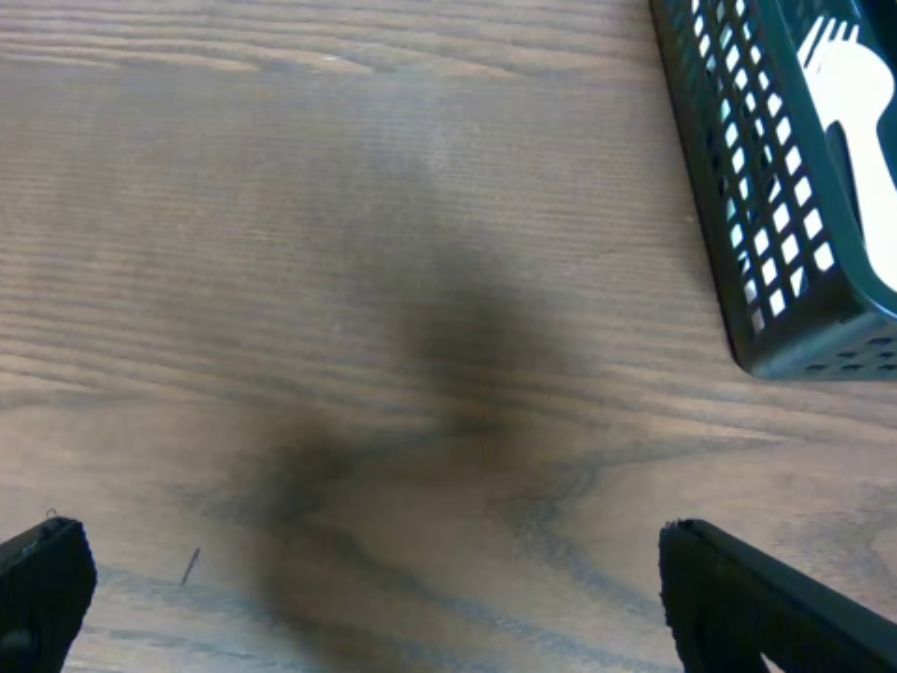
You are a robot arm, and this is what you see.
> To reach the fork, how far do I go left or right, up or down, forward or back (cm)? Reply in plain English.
Shift 23.0 cm right, 5.8 cm up and 24.2 cm forward.
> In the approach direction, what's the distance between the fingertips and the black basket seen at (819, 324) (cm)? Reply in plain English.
10.1 cm in the pointing direction.
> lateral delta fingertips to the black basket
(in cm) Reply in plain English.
It comes to 14.3 cm right.
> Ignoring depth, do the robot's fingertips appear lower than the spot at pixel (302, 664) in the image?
No.
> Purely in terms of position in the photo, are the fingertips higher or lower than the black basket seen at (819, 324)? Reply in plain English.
In the photo, the fingertips appear lower than the black basket seen at (819, 324).
